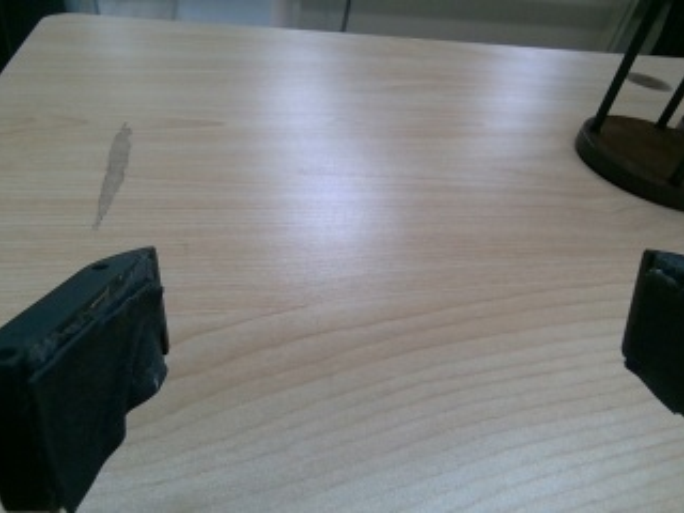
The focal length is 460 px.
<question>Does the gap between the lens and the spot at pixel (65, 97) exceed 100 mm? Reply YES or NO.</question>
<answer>YES</answer>
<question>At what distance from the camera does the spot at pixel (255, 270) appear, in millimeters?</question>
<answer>181 mm</answer>
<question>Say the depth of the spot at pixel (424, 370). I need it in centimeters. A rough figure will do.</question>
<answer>16 cm</answer>
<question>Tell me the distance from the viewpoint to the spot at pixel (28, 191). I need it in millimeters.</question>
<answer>199 mm</answer>
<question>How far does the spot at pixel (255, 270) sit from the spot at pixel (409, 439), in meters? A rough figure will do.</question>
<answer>0.08 m</answer>
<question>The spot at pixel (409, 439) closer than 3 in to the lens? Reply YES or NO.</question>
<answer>NO</answer>
